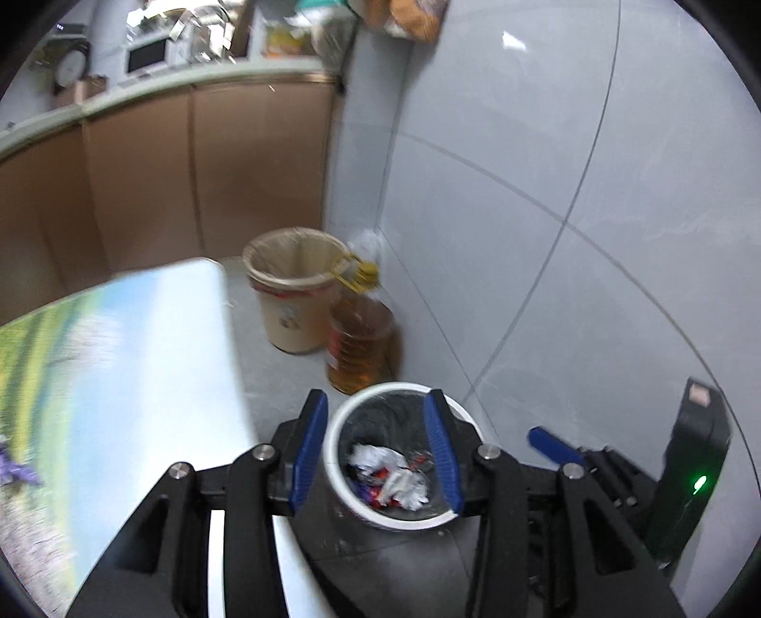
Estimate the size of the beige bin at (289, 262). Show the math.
Actual span ≈ 34.8 cm
Edge pixels: (272, 344), (302, 228)
Apparent span = √((302 - 272)² + (344 - 228)²) = 120 px
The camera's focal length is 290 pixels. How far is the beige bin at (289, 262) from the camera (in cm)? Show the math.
Depth = focal length · actual span / apparent span = 290 · 34.8 / 120 = 84.1 cm
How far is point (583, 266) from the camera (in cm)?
24.3
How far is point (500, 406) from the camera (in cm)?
39.1
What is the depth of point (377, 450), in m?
0.512
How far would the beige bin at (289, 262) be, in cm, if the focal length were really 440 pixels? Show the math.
Depth = focal length · actual span / apparent span = 440 · 34.8 / 120 = 127.6 cm
